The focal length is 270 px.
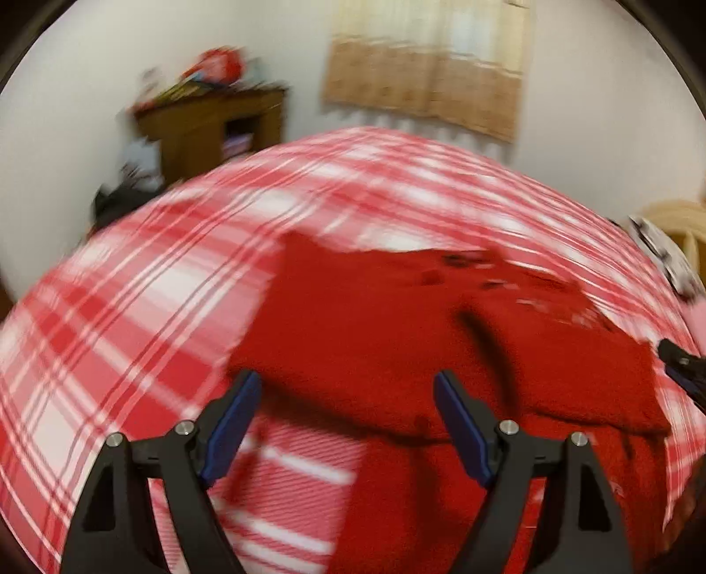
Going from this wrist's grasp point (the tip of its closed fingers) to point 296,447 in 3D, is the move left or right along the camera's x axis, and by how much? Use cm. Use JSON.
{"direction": "left", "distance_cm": 2.5}

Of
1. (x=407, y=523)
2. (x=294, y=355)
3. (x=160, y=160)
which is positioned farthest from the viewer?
(x=160, y=160)

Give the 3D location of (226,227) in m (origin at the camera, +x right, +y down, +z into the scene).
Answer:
(-0.124, -0.078, 0.257)

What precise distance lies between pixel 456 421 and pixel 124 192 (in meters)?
1.70

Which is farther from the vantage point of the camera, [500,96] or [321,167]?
[500,96]

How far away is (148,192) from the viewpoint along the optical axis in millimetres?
1076

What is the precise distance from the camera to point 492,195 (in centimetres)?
49.3

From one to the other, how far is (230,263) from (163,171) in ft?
5.16

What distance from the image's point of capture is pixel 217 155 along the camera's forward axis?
4.334 feet

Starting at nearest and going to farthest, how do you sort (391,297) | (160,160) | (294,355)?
(294,355) < (391,297) < (160,160)

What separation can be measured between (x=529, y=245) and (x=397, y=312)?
30.6 centimetres

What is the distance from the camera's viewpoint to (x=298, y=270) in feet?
0.68

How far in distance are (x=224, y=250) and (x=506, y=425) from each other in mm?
246

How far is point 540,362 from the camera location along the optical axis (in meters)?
0.16

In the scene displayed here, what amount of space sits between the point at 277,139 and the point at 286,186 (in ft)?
6.29

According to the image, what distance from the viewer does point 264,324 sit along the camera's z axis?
0.16 m

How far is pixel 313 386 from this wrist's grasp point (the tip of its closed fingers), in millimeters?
19

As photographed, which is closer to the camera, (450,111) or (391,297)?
(391,297)

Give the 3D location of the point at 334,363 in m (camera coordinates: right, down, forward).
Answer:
(-0.006, 0.035, 0.150)

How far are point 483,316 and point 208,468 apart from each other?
186 mm

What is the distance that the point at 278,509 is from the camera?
0.323ft

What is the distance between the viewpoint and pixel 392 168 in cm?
49.7

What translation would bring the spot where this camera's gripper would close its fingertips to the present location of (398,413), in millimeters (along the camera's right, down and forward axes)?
(29, 25, 4)

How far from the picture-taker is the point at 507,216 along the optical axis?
1.353 feet

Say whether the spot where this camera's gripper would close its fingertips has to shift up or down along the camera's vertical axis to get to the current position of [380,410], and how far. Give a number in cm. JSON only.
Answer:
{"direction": "down", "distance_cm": 2.3}

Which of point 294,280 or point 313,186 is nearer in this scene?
point 294,280

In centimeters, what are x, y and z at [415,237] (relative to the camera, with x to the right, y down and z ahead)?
(8.2, -7.4, 29.9)
